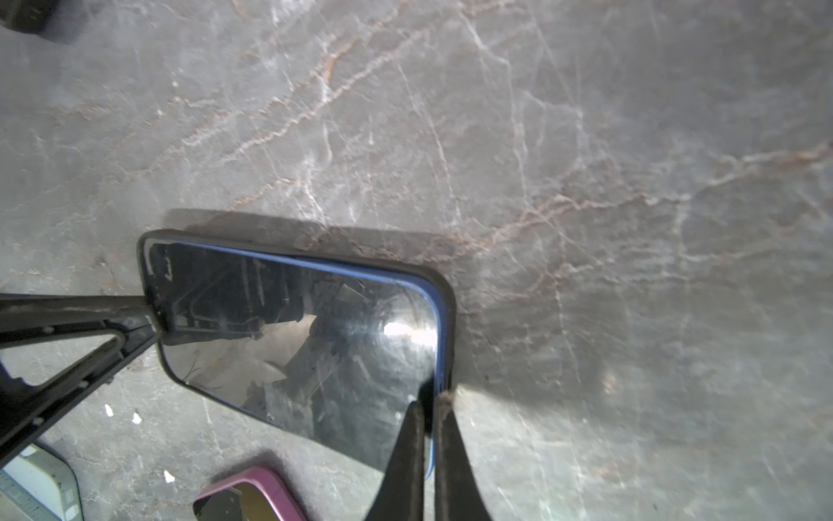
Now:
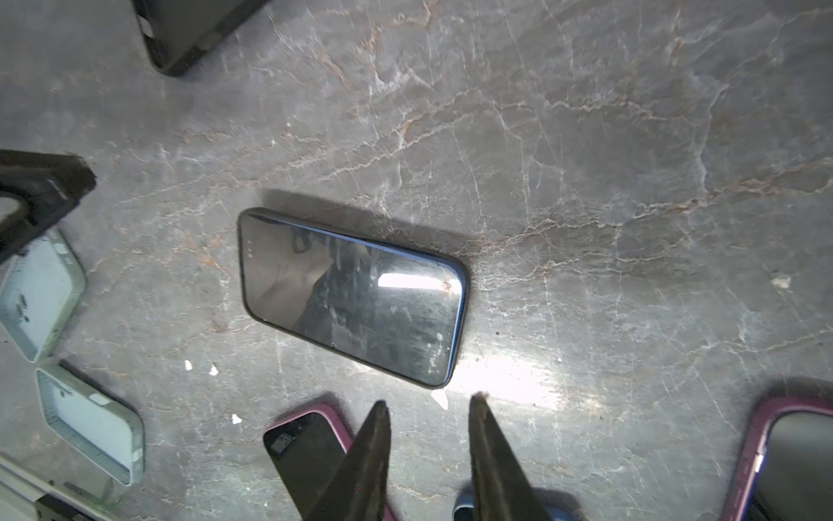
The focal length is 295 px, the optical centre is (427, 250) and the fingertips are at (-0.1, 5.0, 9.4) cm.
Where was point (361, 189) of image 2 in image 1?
[277, 169]
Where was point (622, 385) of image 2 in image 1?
[691, 461]
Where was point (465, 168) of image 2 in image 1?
[422, 122]
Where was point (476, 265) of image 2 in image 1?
[449, 275]
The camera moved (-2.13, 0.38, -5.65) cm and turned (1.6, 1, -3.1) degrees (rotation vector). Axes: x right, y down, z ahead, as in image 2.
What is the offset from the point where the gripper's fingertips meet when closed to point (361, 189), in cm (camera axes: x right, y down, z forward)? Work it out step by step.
In image 1: (277, 169)
Lens distortion: small
Corrected for the turn = (277, 169) rotated by (-1.6, -1, 3.1) degrees = (276, 169)
Disparity in x = 276 - 361 = -85 px
Pixels from centre = 276 - 427 = -151 px
Depth = (focal length * move right - pixels from centre * move ahead) / disparity = (295 * (-2.13) - (-151) * (-5.65)) / (-85) = (-628.35 - 853.15) / (-85) = -1481.5 / (-85) = 17.4 cm
Right of the camera ~ -3.9 cm
Down from the camera ~ -3.4 cm
From the fingertips = (right, down, depth) - fingertips = (-3.9, -3.4, 17.4) - (-0.1, 5.0, 9.4) = (-3.8, -8.4, 8.0) cm
Would the fingertips close on that exact spot? no
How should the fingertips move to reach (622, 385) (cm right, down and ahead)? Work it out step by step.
In image 1: (691, 461)
Lens distortion: small
Corrected for the turn = (691, 461) rotated by (-1.6, -1, 3.1) degrees = (675, 484)
Disparity in y = 484 - 385 = 99 px
Pixels from centre = 484 - 250 = 234 px
Depth = (focal length * move down - pixels from centre * move ahead) / disparity = (295 * 0.38 - 234 * (-5.65)) / 99 = (112.1 - (-1322.1)) / 99 = 1434.2 / 99 = 14.5 cm
Right of the camera ~ 9.6 cm
Down from the camera ~ 6.2 cm
From the fingertips = (right, down, depth) - fingertips = (9.6, 6.2, 14.5) - (-0.1, 5.0, 9.4) = (9.7, 1.2, 5.1) cm
Would the fingertips close on that exact spot? no
